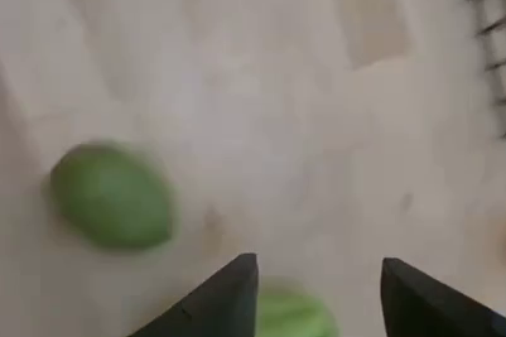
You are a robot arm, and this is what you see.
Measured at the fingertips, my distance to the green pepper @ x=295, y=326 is 10.9cm.
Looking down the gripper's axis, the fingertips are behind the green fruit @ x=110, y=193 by 7.1cm.
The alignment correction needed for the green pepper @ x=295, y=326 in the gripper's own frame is 0.5cm left and 7.7cm down.
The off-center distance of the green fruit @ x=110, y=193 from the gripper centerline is 8.6cm left.
